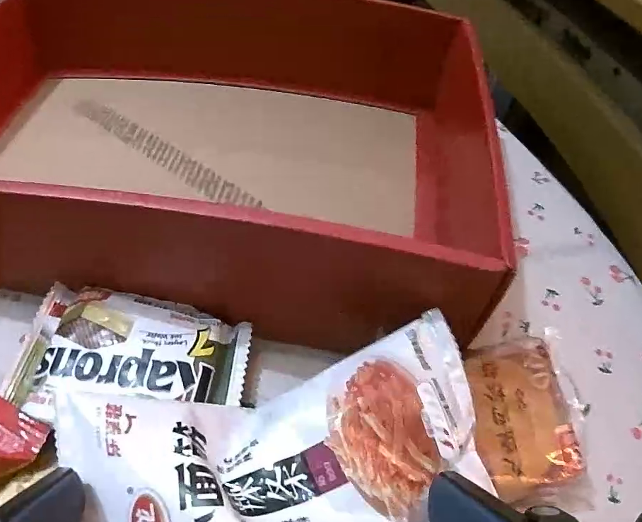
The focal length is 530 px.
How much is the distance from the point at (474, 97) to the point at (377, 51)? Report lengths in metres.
roughly 0.090 metres
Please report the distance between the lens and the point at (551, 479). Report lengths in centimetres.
15.8 centimetres from the camera.
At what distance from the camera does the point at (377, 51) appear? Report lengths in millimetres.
Roughly 291 millimetres.
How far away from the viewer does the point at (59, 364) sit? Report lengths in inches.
Depth: 6.6 inches.
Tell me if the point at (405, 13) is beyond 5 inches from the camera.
Yes
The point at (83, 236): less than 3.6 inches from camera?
No
